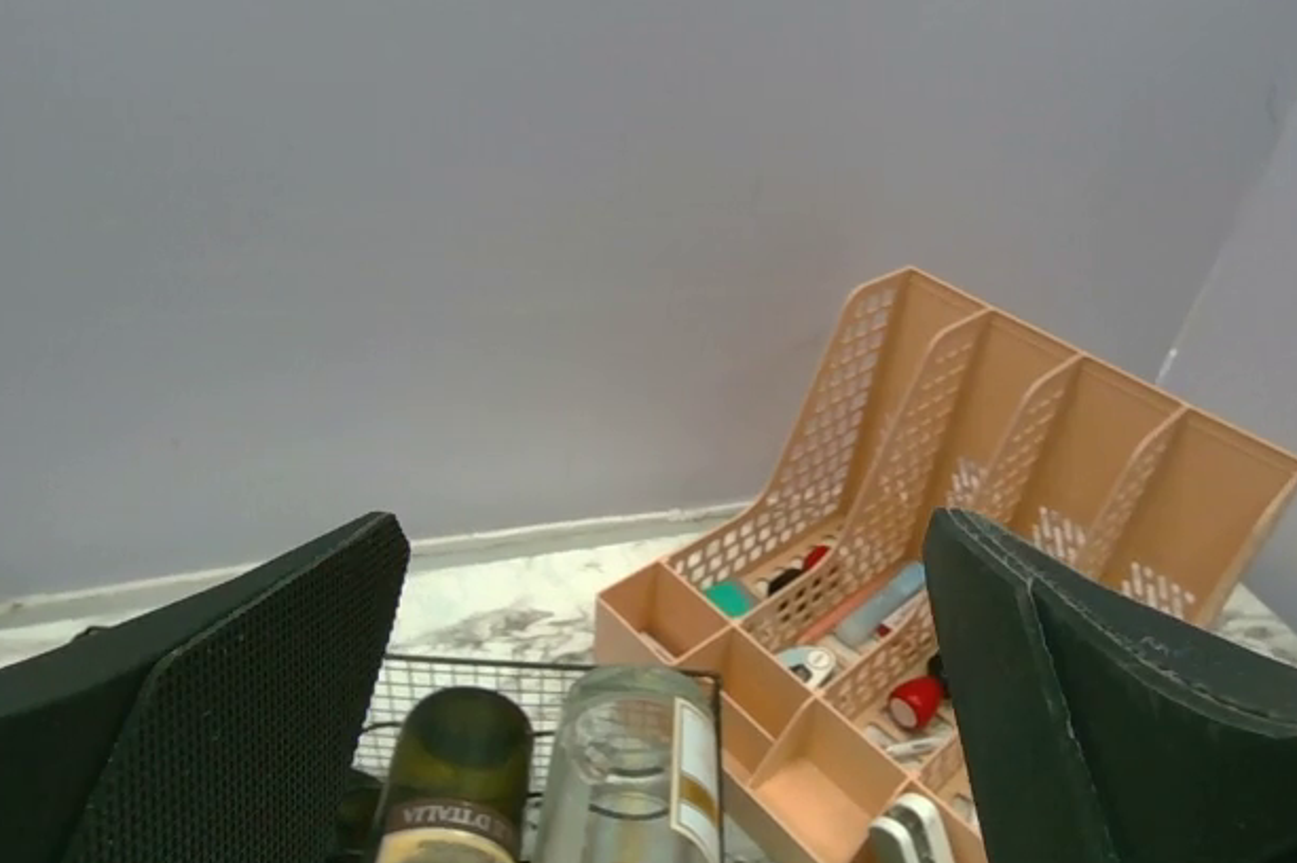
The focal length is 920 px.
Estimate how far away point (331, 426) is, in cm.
72.3
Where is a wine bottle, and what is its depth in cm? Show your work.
Location: (447, 806)
Endpoints: (384, 796), (524, 806)
Apparent size = √((524 − 384)² + (806 − 796)²) = 140 px
Actual size ≈ 6.6 cm
Distance from the camera = focal length × actual size / apparent size = 920 × 6.6 / 140 = 43.4 cm
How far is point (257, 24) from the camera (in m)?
0.548
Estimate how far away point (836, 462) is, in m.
0.822
